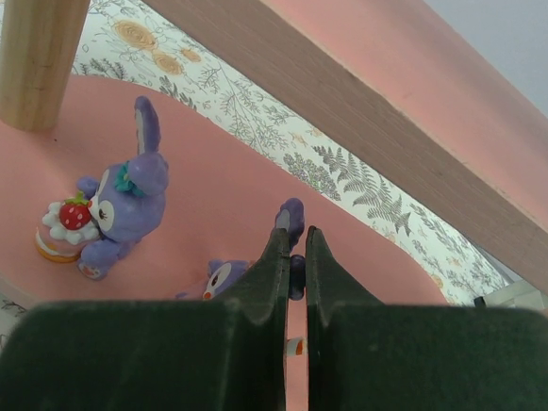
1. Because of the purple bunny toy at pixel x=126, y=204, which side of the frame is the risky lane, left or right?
left
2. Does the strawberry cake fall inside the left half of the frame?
yes
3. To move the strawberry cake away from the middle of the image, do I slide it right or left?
left
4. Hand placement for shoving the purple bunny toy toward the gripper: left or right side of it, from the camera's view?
left
